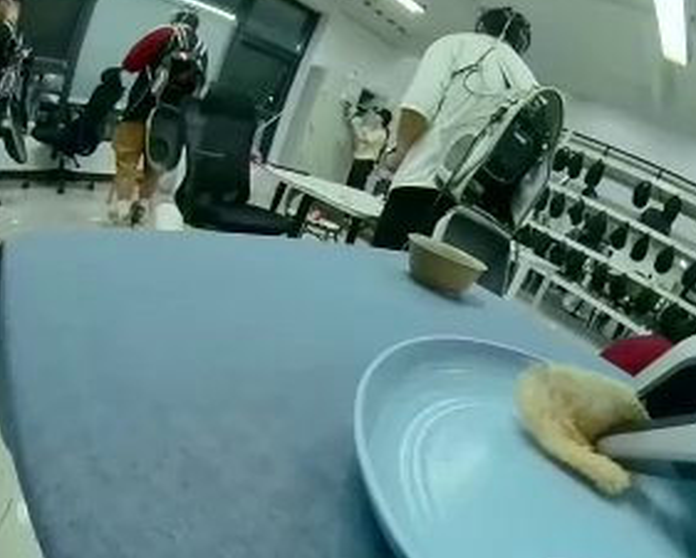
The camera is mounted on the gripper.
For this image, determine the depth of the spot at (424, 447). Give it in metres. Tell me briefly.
Maybe 0.17 meters.
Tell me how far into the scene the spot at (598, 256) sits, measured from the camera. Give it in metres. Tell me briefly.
The depth is 2.84 meters.
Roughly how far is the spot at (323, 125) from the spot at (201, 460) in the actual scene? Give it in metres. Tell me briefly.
I'd say 5.15 meters.
